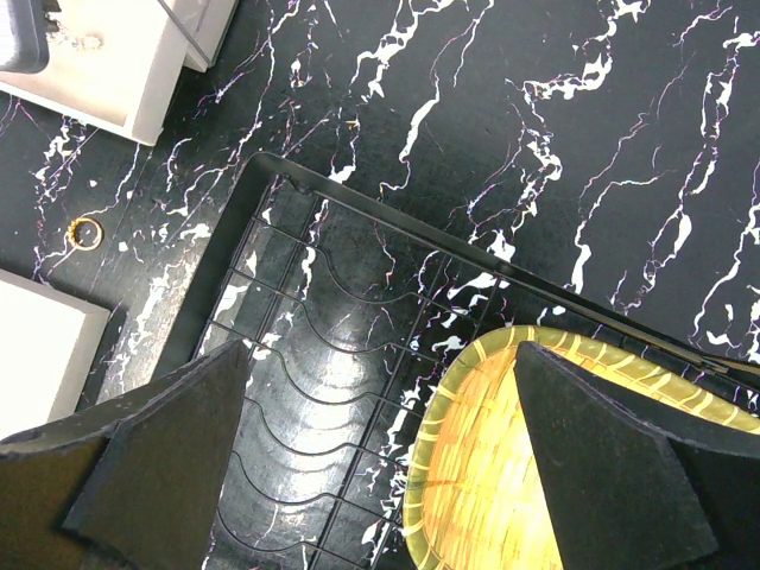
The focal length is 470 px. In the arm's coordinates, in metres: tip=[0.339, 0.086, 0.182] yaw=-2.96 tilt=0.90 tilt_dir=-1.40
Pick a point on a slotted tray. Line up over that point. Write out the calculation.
Slotted tray: pixel (352, 302)
Spot straight below the gripper: (381, 326)
Error right in the image ≈ -0.020 m
Error up in the image ≈ 0.017 m
Image right, in the arm's axes = (cos(yaw), sin(yaw)) = (cos(-2.96), sin(-2.96)) = (-0.984, -0.181)
Image up, in the arm's axes = (-sin(yaw), cos(yaw)) = (0.181, -0.984)
Move = error right × image right + error up × image up = -0.020 × (-0.984, -0.181) + 0.017 × (0.181, -0.984) = (0.023, -0.013) m
Goal = tip + move = (0.339, 0.086) + (0.023, -0.013) = (0.362, 0.073) m
Distance to move = √(0.023² + (-0.013)²) = 0.026 m
Lined up before moving (within 0.02 m)? 0.026 ≥ 0.02, so no
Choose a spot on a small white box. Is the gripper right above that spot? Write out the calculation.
Small white box: pixel (51, 331)
Spot straight below the gripper: (381, 326)
Error right in the image ≈ -0.219 m
Error up in the image ≈ -0.001 m
Image right, in the arm's axes = (cos(yaw), sin(yaw)) = (cos(-2.96), sin(-2.96)) = (-0.984, -0.181)
Image up, in the arm's axes = (-sin(yaw), cos(yaw)) = (0.181, -0.984)
Move = error right × image right + error up × image up = -0.219 × (-0.984, -0.181) + (-0.001) × (0.181, -0.984) = (0.215, 0.041) m
Goal = tip + move = (0.339, 0.086) + (0.215, 0.041) = (0.554, 0.127) m
Distance to move = √(0.215² + 0.041²) = 0.219 m
Lined up (within 0.02 m)? 0.219 ≥ 0.02, so no
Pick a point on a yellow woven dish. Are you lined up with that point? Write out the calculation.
Yellow woven dish: pixel (476, 513)
Spot straight below the gripper: (381, 326)
Error right in the image ≈ 0.057 m
Error up in the image ≈ -0.114 m
Image right, in the arm's axes = (cos(yaw), sin(yaw)) = (cos(-2.96), sin(-2.96)) = (-0.984, -0.181)
Image up, in the arm's axes = (-sin(yaw), cos(yaw)) = (0.181, -0.984)
Move = error right × image right + error up × image up = 0.057 × (-0.984, -0.181) + (-0.114) × (0.181, -0.984) = (-0.077, 0.102) m
Goal = tip + move = (0.339, 0.086) + (-0.077, 0.102) = (0.262, 0.188) m
Distance to move = √((-0.077)² + 0.102²) = 0.128 m
Lined up (within 0.02 m)? 0.128 ≥ 0.02, so no
